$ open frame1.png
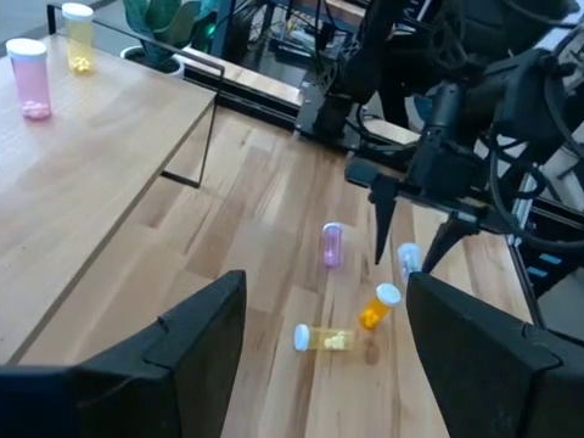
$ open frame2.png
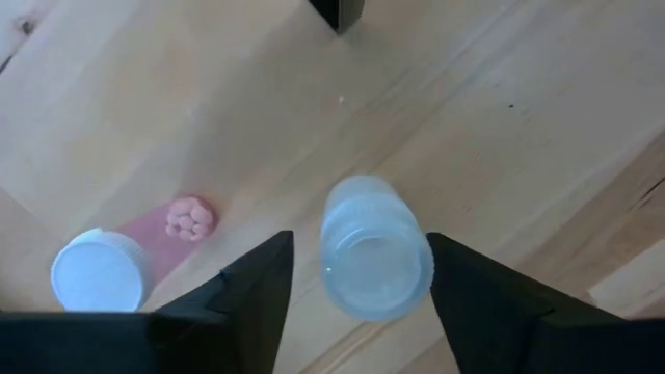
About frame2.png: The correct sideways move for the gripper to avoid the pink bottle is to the right.
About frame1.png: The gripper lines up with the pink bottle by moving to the left.
